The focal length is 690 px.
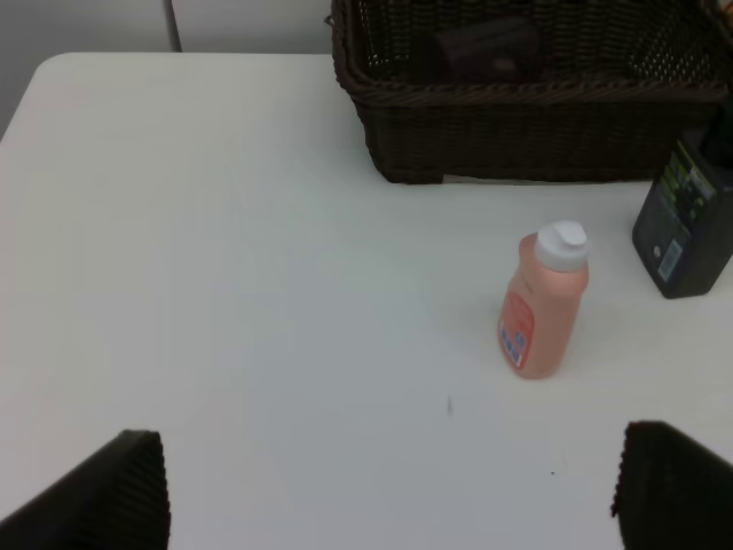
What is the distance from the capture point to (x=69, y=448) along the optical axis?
40.5 centimetres

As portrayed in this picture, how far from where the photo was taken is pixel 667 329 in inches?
18.50

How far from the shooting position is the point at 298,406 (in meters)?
0.426

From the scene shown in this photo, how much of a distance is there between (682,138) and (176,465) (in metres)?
0.367

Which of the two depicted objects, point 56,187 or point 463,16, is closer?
point 56,187

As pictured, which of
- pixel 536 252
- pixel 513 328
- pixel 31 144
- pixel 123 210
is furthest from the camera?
pixel 31 144

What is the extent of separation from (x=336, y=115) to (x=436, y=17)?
0.140 metres

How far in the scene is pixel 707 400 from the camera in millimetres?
434

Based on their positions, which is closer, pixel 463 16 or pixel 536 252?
pixel 536 252

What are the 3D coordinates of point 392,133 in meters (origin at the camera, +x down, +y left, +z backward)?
(-0.101, -0.019, -0.515)

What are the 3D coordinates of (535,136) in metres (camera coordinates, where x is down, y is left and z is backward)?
(-0.099, -0.125, -0.516)

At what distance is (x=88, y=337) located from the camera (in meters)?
0.457

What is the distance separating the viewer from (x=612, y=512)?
1.231ft

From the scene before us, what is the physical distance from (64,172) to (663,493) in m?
0.552

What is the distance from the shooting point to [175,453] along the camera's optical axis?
15.93 inches

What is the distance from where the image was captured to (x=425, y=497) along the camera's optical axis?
15.33 inches

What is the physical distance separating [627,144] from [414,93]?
0.567 feet

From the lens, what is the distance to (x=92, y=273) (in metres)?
0.493

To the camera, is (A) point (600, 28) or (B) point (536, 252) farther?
(A) point (600, 28)

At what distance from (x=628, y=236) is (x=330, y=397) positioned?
0.260 m

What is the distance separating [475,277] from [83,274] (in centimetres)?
27.7

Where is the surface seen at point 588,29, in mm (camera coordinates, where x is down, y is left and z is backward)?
(-226, -207, -656)

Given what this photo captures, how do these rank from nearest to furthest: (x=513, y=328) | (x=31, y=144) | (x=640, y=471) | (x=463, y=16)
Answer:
(x=640, y=471)
(x=513, y=328)
(x=31, y=144)
(x=463, y=16)
